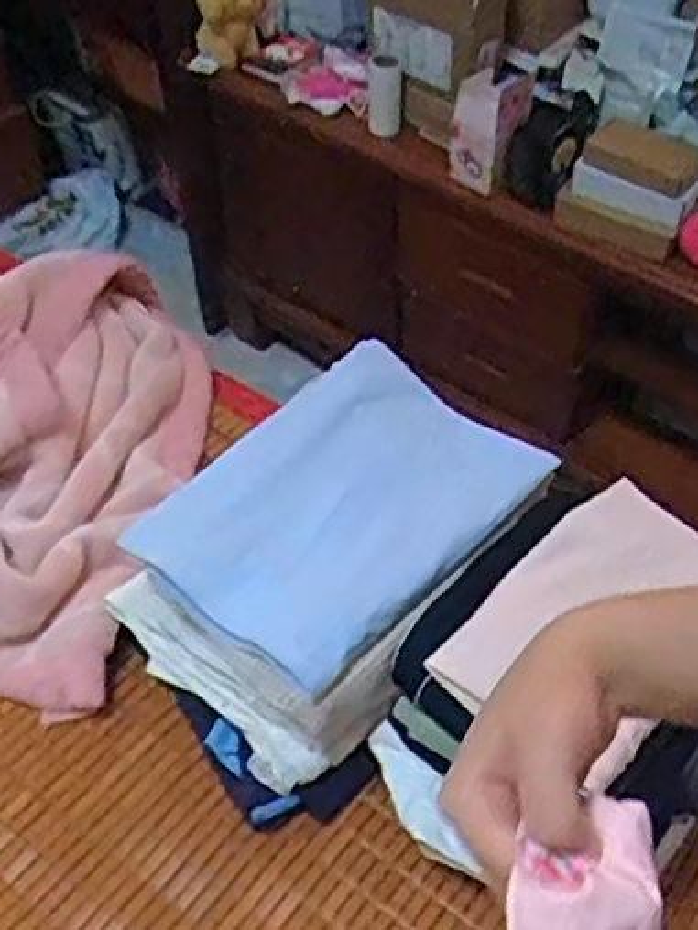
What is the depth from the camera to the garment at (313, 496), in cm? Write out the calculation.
Opposite edges: (203, 622), (442, 400)
Real size across the view ≈ 28.5 cm
Size in the image = √((442 - 203)² + (622 - 400)²) = 326 px
Focal length ≈ 1080 px
Depth = focal length × real size / size in the image = 1080 × 28.5 / 326 = 94.4 cm
